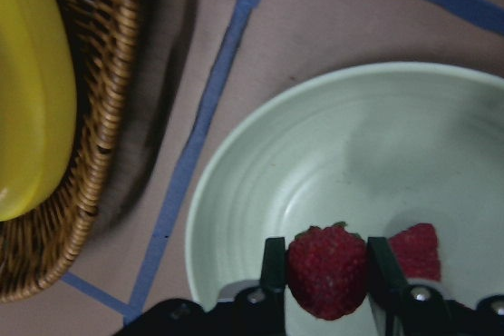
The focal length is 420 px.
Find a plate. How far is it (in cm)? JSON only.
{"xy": [383, 149], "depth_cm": 18.2}
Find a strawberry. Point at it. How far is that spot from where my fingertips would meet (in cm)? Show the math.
Where the fingertips would meet: pixel (328, 264), depth ~ 15.9 cm
Strawberry: pixel (327, 258), depth ~ 14.4 cm
Forward = object depth - fingertip depth = 14.4 - 15.9 = -1.5 cm
Right of the fingertips ~ -0.1 cm
Down from the fingertips ~ -0.6 cm
Straight-line distance = sqrt(forward**2 + right**2 + down**2) = sqrt((-1.5)**2 + (-0.1)**2 + (-0.6)**2) = 1.6 cm
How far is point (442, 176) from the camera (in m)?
0.180
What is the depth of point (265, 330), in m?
0.093
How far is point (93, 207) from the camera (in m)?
0.192
